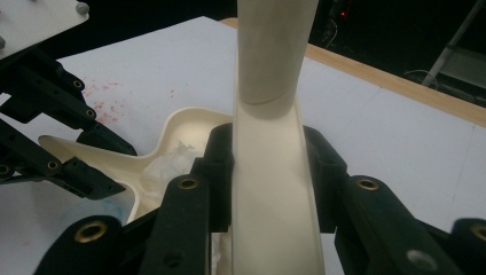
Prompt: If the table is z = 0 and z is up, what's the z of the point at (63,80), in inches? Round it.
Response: 4

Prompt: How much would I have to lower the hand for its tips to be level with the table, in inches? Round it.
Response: 4

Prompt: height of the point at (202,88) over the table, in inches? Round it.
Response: 0

